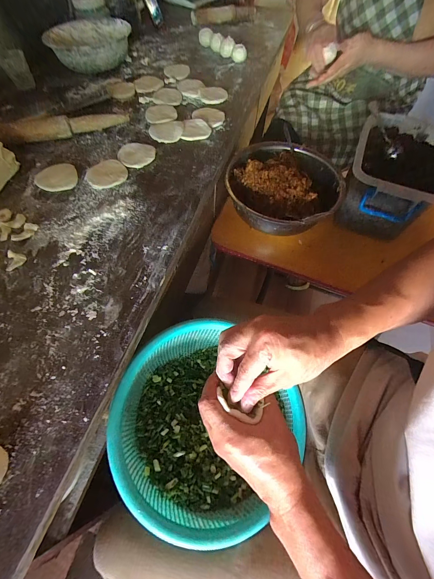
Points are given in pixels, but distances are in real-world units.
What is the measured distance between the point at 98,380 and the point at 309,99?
96.8 centimetres

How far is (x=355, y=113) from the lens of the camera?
79.2 cm

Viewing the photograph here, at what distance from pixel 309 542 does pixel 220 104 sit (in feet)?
2.641

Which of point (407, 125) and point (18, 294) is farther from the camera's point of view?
point (407, 125)

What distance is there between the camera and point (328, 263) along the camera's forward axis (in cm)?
63.4

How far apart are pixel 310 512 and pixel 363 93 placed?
106.2 cm

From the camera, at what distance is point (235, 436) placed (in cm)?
25.0

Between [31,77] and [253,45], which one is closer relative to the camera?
[31,77]

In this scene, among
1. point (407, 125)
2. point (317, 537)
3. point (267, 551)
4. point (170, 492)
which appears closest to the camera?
point (317, 537)

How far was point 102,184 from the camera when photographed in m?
0.477

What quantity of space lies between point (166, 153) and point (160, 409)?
49.4cm

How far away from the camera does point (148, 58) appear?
779 millimetres

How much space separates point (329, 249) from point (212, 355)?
0.403 metres

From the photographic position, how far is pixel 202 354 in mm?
495

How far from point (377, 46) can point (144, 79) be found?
58.9 cm

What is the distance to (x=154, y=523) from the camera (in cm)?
30.3

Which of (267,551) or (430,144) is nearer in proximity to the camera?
(267,551)

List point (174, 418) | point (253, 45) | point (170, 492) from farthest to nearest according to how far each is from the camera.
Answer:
point (253, 45) > point (174, 418) > point (170, 492)

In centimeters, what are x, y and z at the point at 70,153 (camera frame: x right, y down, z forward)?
(-29.8, -27.7, 52.6)

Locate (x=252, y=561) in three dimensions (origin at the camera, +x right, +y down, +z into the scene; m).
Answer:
(0.042, 0.327, 0.310)

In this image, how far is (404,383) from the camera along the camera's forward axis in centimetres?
35.3

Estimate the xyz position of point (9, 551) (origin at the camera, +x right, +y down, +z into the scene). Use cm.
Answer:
(-18.5, 23.3, 22.9)

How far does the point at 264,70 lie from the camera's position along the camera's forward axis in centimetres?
81.8
